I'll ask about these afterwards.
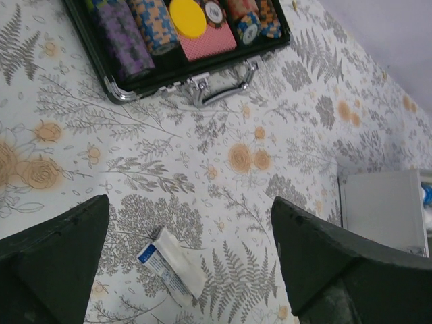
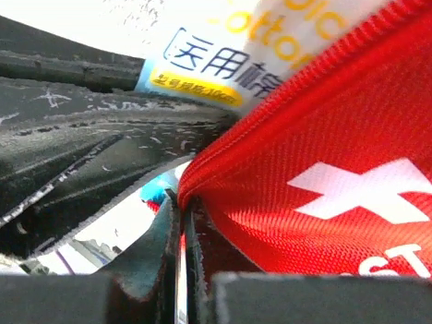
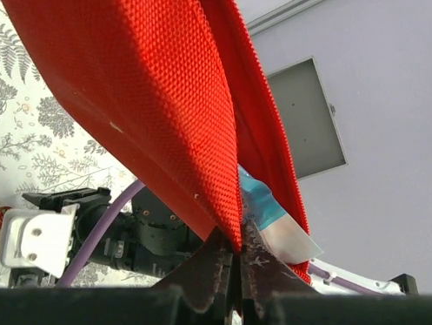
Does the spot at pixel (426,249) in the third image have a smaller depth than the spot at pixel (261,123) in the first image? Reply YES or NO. NO.
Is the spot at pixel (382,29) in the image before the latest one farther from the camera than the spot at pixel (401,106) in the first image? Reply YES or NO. NO.
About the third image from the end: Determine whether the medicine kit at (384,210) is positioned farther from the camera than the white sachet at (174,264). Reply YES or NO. YES.
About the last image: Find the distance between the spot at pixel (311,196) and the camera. 95.3 centimetres.
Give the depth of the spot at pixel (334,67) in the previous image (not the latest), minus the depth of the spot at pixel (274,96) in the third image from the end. -36.7 centimetres.
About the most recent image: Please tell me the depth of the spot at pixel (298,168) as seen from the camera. 85.6 centimetres.
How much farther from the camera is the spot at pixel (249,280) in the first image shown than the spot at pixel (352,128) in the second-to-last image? 27.8 centimetres.
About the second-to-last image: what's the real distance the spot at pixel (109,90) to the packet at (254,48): 3.8 centimetres.
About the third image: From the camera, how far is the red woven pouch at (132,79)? 8.7 centimetres.
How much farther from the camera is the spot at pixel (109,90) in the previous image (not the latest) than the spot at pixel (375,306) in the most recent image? 7.0 centimetres.
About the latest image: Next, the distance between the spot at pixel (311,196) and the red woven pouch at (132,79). 91.3 centimetres.
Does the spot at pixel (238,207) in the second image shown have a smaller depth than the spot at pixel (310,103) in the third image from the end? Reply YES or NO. YES.
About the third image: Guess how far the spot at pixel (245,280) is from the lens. 8.3 centimetres.
